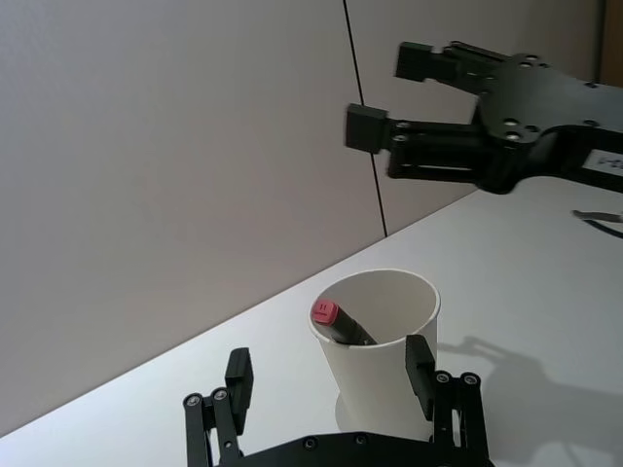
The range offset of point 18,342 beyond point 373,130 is 0.21 m.
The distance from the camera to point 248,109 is 0.44 m.
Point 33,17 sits 0.33 m from the camera.
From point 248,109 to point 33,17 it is 0.21 m.
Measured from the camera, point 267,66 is 0.44 m away.
